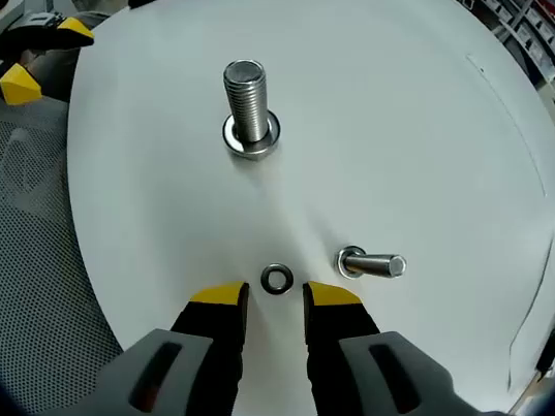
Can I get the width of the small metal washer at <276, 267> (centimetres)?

roughly 2.0 centimetres

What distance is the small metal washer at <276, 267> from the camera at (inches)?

roughly 5.0 inches

